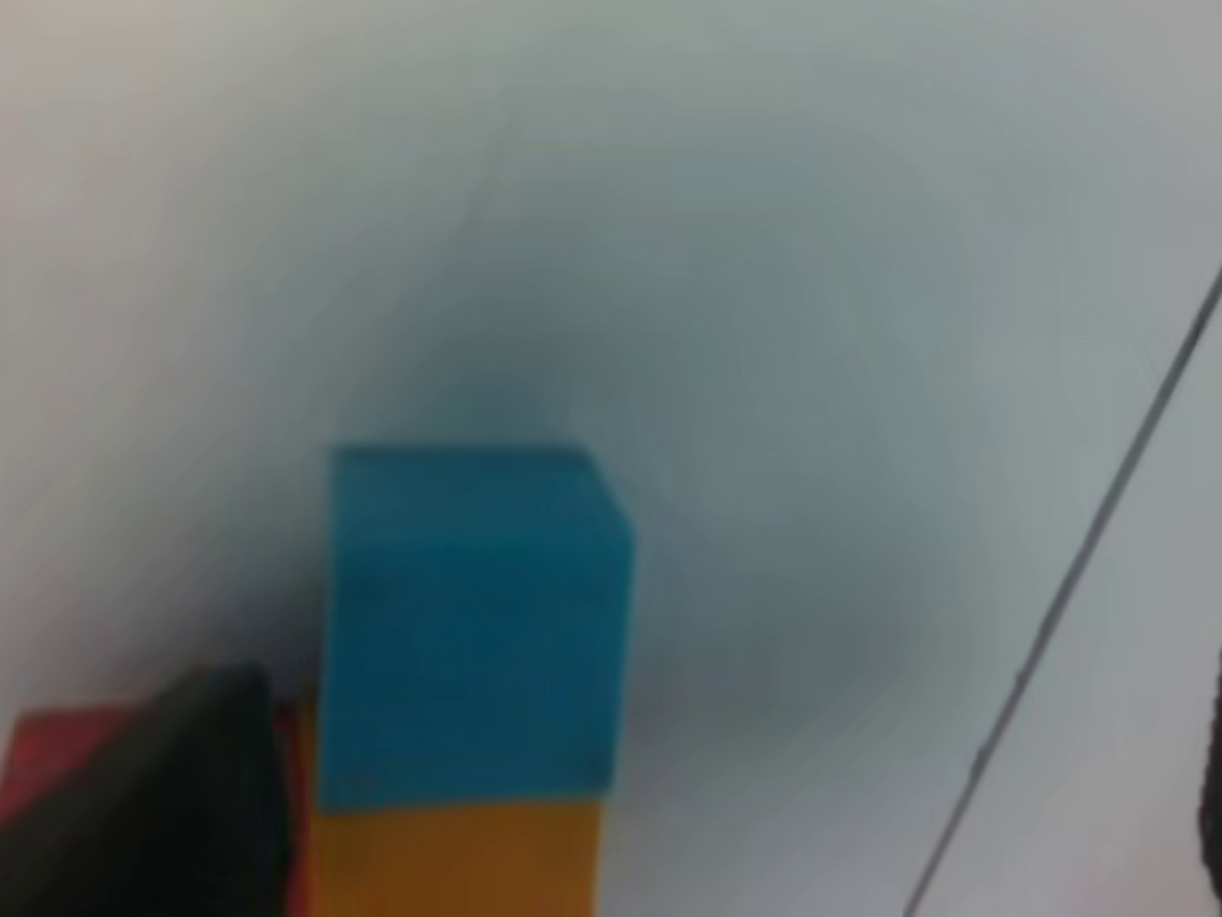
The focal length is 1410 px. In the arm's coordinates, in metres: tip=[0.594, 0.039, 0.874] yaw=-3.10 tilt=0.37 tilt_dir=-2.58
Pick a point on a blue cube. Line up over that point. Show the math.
Blue cube: at (470, 619)
Spot straight below the gripper: (484, 447)
Offset right in the picture ≈ -0.009 m
Offset up in the picture ≈ -0.013 m
Picture right, in the arm's axes = (cos(yaw), sin(yaw)) = (cos(-3.10), sin(-3.10)) = (-0.999, -0.042)
Picture up, in the arm's axes = (-sin(yaw), cos(yaw)) = (0.042, -0.999)
Move = offset right × picture right + offset up × picture up = -0.009 × (-0.999, -0.042) + (-0.013) × (0.042, -0.999) = (0.008, 0.013) m
Target = tip + move = (0.594, 0.039) + (0.008, 0.013) = (0.602, 0.052) m
Distance to move = √(0.008² + 0.013²) = 0.015 m
Lined up before the move (within 0.02 m)? 0.015 < 0.02, so yes
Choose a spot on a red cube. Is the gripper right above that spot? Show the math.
Red cube: at (42, 756)
Spot straight below the gripper: (484, 447)
Offset right in the picture ≈ -0.060 m
Offset up in the picture ≈ -0.040 m
Picture right, in the arm's axes = (cos(yaw), sin(yaw)) = (cos(-3.10), sin(-3.10)) = (-0.999, -0.042)
Picture up, in the arm's axes = (-sin(yaw), cos(yaw)) = (0.042, -0.999)
Move = offset right × picture right + offset up × picture up = -0.060 × (-0.999, -0.042) + (-0.040) × (0.042, -0.999) = (0.058, 0.042) m
Target = tip + move = (0.594, 0.039) + (0.058, 0.042) = (0.652, 0.081) m
Distance to move = √(0.058² + 0.042²) = 0.072 m
Lined up (within 0.02 m)? 0.072 ≥ 0.02, so no
